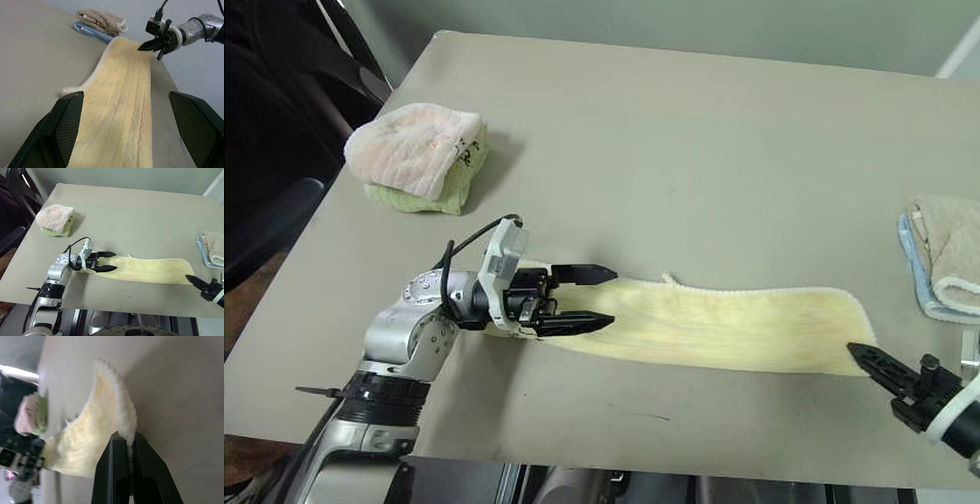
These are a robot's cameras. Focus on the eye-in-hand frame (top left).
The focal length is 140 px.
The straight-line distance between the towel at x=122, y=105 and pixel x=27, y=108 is 12.7 centimetres.
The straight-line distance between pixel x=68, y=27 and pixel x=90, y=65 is 29.4 centimetres.
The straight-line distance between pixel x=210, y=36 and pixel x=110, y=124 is 35.5 centimetres.
